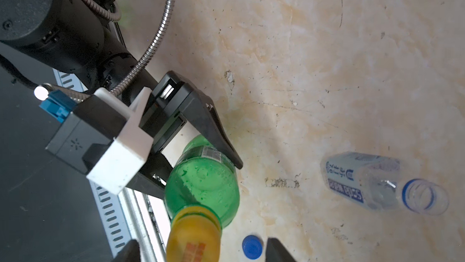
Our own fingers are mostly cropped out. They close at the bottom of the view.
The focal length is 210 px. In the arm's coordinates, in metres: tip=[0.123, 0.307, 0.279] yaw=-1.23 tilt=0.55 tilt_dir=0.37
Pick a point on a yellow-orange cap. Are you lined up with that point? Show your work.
Yellow-orange cap: pixel (193, 251)
Where the gripper would land: (205, 236)
Gap right in the image ≈ -0.007 m
Gap up in the image ≈ -0.007 m
Image right, in the arm's axes = (cos(yaw), sin(yaw)) = (cos(-1.23), sin(-1.23)) = (0.334, -0.942)
Image up, in the arm's axes = (-sin(yaw), cos(yaw)) = (0.942, 0.334)
Move = gap right × image right + gap up × image up = -0.007 × (0.334, -0.942) + (-0.007) × (0.942, 0.334) = (-0.009, 0.004) m
Goal = tip + move = (0.123, 0.307) + (-0.009, 0.004) = (0.114, 0.311) m
Distance to move = √((-0.009)² + 0.004²) = 0.010 m
Lined up (within 0.02 m)? 0.010 < 0.02, so yes
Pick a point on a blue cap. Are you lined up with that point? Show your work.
Blue cap: pixel (251, 247)
Where the gripper would land: (205, 236)
Gap right in the image ≈ 0.075 m
Gap up in the image ≈ -0.100 m
Image right, in the arm's axes = (cos(yaw), sin(yaw)) = (cos(-1.23), sin(-1.23)) = (0.334, -0.942)
Image up, in the arm's axes = (-sin(yaw), cos(yaw)) = (0.942, 0.334)
Move = gap right × image right + gap up × image up = 0.075 × (0.334, -0.942) + (-0.100) × (0.942, 0.334) = (-0.069, -0.104) m
Goal = tip + move = (0.123, 0.307) + (-0.069, -0.104) = (0.054, 0.203) m
Distance to move = √((-0.069)² + (-0.104)²) = 0.125 m
Lined up (within 0.02 m)? 0.125 ≥ 0.02, so no
